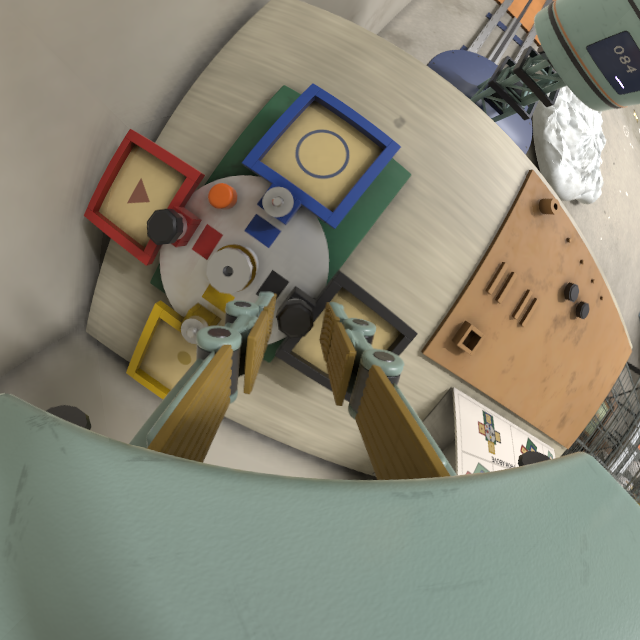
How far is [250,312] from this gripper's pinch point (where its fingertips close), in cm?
4.5

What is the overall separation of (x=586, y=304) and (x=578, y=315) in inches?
0.93

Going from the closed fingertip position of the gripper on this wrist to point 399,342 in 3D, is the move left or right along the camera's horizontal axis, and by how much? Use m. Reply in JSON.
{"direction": "right", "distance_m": 0.093}

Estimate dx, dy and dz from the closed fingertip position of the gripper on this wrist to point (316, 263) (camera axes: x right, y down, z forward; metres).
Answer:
(0.012, -0.057, 0.054)

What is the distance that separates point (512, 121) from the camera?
27.54 inches

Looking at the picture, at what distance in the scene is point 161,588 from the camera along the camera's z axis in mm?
13

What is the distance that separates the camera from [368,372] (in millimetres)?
124

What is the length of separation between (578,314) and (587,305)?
2.3cm

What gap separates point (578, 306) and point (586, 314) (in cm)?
2.3

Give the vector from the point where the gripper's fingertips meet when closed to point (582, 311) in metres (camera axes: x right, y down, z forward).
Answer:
(0.440, -0.019, 0.121)

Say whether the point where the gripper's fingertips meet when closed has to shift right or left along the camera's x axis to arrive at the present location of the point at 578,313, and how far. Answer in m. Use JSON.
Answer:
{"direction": "right", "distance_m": 0.438}

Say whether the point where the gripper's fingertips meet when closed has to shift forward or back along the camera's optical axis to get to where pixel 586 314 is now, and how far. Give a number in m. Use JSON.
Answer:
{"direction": "forward", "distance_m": 0.123}

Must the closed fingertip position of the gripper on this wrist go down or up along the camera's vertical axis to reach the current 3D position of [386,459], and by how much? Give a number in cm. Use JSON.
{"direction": "down", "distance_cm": 4.5}

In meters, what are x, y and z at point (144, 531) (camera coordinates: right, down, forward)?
(-0.016, 0.020, 0.018)

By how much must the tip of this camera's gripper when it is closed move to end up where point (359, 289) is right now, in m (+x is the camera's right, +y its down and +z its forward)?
(0.051, -0.033, 0.052)

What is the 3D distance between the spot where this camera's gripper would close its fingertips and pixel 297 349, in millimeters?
81

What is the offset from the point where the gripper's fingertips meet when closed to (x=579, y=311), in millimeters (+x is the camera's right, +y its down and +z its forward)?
(437, -19, 125)

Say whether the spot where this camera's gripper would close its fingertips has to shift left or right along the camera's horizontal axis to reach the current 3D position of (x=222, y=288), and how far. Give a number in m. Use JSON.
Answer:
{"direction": "left", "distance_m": 0.061}

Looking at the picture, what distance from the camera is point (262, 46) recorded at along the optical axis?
215mm

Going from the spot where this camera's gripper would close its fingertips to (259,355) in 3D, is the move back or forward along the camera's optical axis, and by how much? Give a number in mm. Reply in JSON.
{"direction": "back", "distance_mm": 47}
